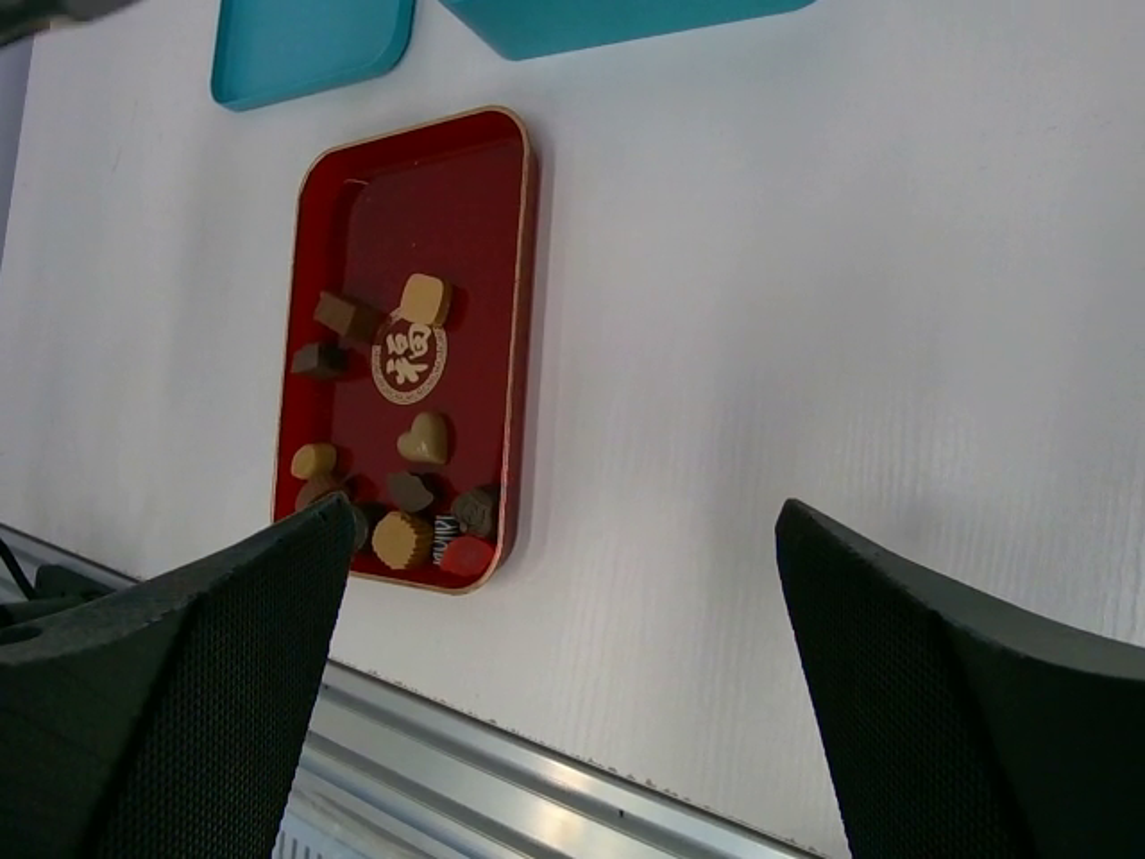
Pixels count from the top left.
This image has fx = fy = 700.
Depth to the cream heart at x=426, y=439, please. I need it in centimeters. I'd say 35.7 centimeters.
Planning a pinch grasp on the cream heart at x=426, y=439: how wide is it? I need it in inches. Probably around 1.0 inches.
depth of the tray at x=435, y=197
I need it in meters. Estimated at 0.383 meters.
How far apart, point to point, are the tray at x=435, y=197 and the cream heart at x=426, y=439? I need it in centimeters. Just about 13.5 centimeters.
